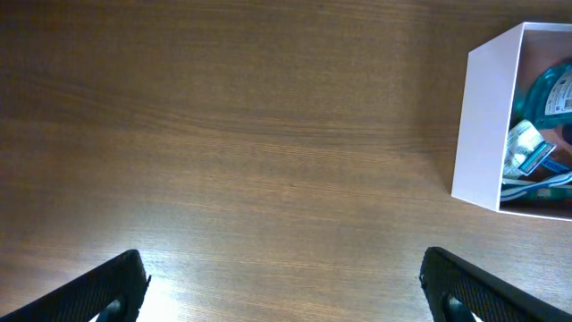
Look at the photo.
### What's the camera depth reading for the surface at (218, 290), in cm?
41.3

### Tell me the distance from the camera to the container seen at (487, 125). [cm]
31.8

### What is the depth value of the surface at (454, 89), in cm?
37.9

### How far do you reckon the surface at (85, 97) is from the container seen at (487, 125), in cm?
52.4

